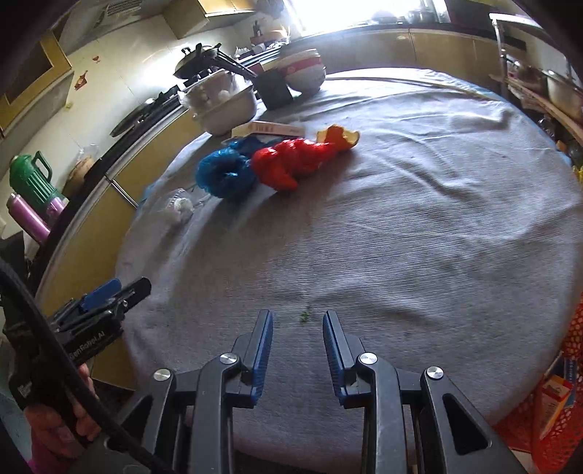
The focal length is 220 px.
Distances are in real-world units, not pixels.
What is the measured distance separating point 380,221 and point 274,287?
4.01 inches

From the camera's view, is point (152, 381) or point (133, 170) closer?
point (152, 381)

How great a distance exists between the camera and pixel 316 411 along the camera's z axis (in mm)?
114

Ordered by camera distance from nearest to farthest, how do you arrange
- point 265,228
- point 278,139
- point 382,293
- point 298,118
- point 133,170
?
point 382,293
point 265,228
point 278,139
point 298,118
point 133,170

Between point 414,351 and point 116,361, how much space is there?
0.327 m

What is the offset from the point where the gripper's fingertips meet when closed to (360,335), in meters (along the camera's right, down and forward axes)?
(0.040, 0.014, 0.003)

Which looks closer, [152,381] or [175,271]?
[152,381]

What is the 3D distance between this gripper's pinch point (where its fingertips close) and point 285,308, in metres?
0.035

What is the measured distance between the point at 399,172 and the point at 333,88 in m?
0.411

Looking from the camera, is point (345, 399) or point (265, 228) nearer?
point (345, 399)

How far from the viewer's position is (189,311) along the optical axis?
0.647 feet

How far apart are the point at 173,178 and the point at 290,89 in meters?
0.373

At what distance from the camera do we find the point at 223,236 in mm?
239

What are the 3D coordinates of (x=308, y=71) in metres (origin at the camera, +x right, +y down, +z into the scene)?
(0.032, -0.443, 0.399)

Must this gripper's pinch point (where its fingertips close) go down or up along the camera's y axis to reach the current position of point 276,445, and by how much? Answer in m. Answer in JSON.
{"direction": "down", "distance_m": 0.085}

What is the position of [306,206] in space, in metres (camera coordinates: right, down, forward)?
(0.011, -0.049, 0.216)

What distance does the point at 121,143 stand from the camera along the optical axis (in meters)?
0.450

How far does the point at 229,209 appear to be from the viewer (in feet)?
0.877

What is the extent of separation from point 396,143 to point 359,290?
0.634 feet

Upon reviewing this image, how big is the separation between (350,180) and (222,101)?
0.411 m

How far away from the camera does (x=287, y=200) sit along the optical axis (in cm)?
23.3

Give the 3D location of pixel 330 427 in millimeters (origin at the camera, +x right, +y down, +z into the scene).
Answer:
(21, 102, 105)

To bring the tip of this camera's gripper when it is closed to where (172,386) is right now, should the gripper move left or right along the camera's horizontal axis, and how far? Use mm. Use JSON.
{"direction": "left", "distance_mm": 45}

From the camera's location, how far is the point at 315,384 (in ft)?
0.409

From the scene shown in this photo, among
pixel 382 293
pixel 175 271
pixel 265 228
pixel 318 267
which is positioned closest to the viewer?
pixel 382 293

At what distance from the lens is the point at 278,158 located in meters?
0.216

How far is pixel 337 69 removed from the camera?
3.527 ft
